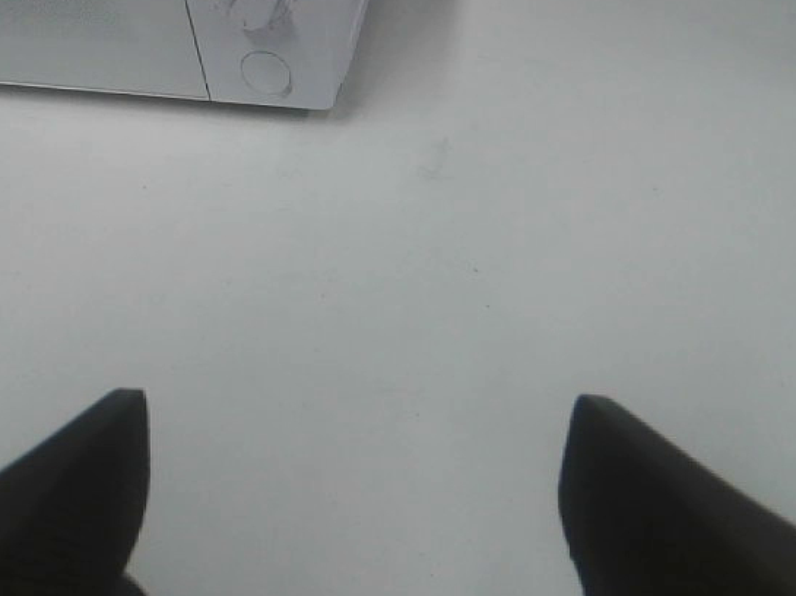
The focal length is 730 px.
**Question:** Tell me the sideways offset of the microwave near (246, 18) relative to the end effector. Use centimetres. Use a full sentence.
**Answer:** The horizontal offset in the image from the tool tip to the microwave near (246, 18) is 6.3 centimetres to the left.

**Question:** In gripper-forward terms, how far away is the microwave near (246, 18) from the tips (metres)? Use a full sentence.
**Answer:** Along the gripper's pointing direction, the microwave near (246, 18) lies ahead of the fingertips by 0.376 metres.

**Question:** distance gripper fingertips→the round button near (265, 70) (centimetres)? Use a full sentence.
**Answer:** The separation between the fingertips and the round button near (265, 70) measures 41.7 centimetres.

